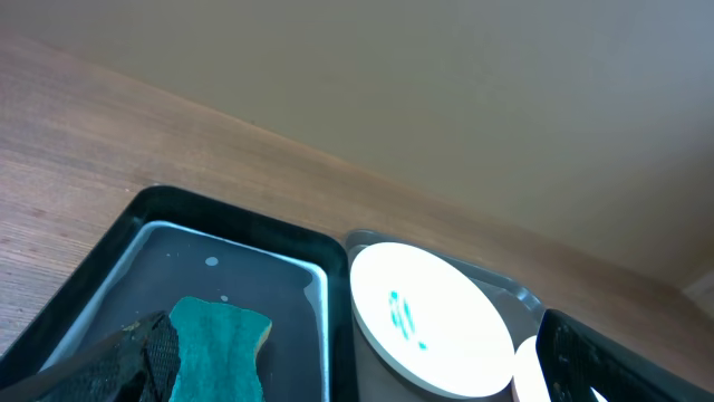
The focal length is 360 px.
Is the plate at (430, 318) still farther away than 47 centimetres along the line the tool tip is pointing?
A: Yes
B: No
B
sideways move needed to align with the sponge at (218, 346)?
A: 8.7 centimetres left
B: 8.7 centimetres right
A
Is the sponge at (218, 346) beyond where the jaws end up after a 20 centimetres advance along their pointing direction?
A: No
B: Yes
A
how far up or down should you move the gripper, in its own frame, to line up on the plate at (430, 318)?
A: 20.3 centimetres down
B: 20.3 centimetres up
A
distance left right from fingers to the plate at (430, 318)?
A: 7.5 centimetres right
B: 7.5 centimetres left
A
